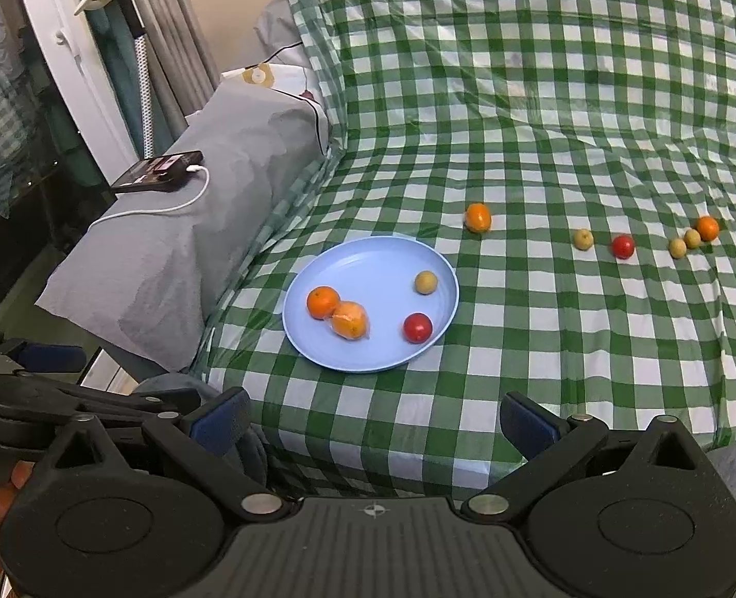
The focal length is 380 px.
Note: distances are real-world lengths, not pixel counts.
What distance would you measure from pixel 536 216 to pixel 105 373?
1251 millimetres

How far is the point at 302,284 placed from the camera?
0.471 m

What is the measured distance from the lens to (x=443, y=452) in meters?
0.322

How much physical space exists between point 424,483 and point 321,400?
5.20 inches

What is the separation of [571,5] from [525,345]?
24.55 inches

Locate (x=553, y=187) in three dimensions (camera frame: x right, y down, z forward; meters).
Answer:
(0.281, -0.169, 0.522)

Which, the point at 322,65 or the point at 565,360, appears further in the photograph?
the point at 322,65

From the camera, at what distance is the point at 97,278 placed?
1.166ft

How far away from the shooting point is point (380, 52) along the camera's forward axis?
643 millimetres

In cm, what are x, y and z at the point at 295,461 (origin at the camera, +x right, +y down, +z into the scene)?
(-8.3, 18.3, 40.5)

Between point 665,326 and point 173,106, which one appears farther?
point 173,106

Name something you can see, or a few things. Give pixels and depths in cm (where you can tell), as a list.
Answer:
- green-and-white checked plastic sheet (559, 127): 59.8 cm
- red tomato-like fruit (622, 246): 40.6 cm
- round light-blue plate (363, 261): 49.2 cm
- small yellow-green fruit (582, 239): 43.0 cm
- small orange fruit (708, 228)

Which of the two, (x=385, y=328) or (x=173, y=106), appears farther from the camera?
(x=173, y=106)

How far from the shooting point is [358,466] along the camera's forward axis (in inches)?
13.85

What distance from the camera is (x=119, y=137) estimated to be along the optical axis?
93.3 centimetres

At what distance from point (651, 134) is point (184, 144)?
82.6cm

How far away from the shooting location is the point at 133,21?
0.574 metres

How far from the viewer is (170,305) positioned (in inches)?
15.92
